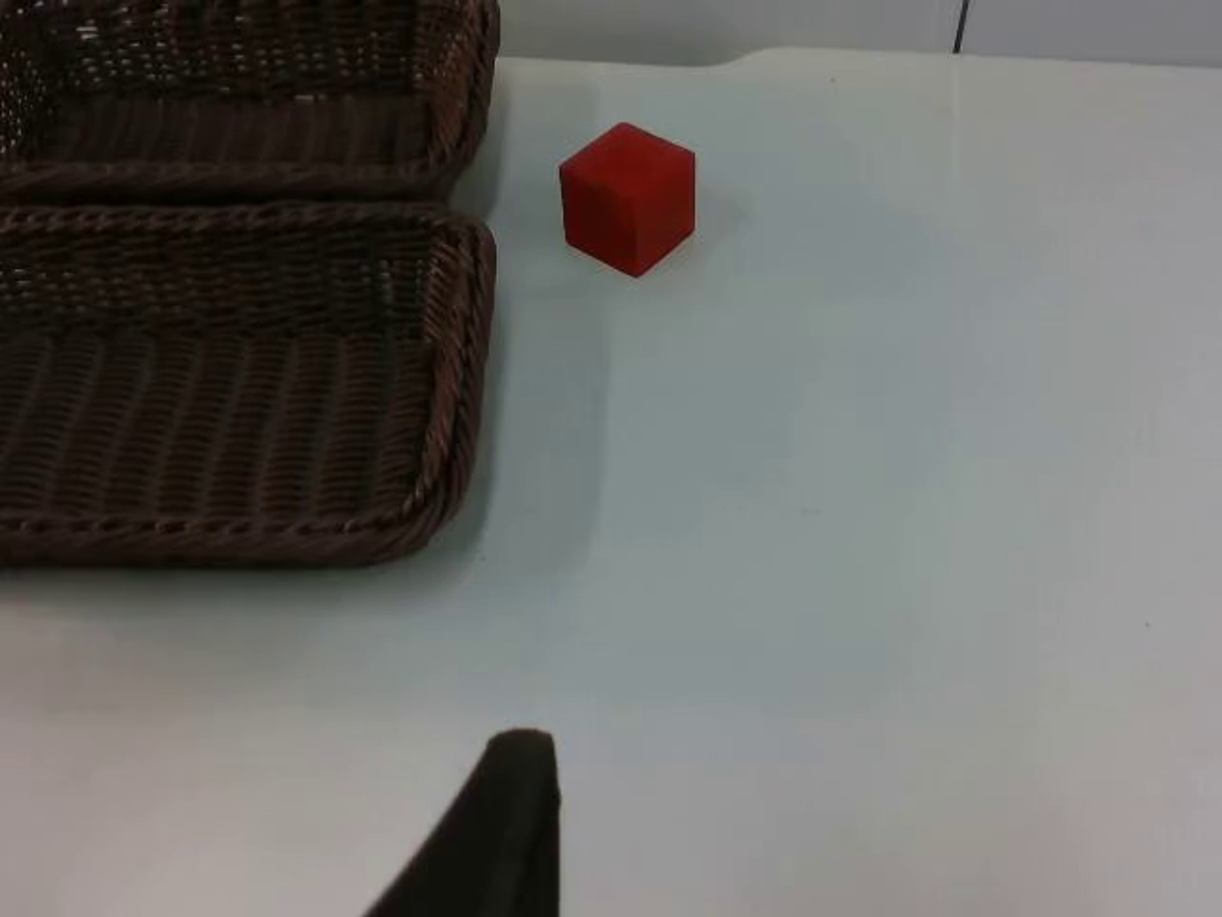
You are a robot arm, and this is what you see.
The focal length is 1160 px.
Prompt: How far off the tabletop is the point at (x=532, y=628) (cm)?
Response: 0.0

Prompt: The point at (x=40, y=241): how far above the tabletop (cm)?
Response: 5.5

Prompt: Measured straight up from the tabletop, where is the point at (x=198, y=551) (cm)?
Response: 5.1

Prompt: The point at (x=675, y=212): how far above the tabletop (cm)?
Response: 2.2

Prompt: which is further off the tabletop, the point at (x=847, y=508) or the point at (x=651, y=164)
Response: point at (x=651, y=164)

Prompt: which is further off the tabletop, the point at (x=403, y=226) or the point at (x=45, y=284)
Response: point at (x=403, y=226)

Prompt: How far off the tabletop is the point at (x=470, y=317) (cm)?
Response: 6.4

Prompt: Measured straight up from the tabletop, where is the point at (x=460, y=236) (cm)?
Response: 6.6

